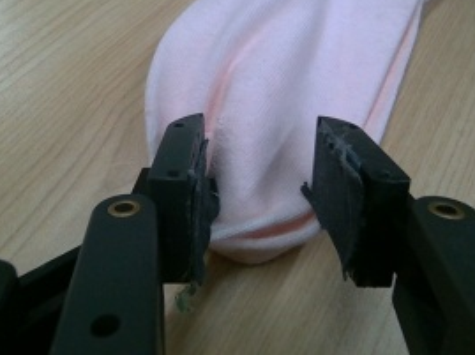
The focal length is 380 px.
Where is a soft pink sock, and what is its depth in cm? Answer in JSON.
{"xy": [283, 52], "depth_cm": 10.9}
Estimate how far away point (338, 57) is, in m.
0.123
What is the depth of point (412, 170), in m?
0.119
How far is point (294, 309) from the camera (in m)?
0.096
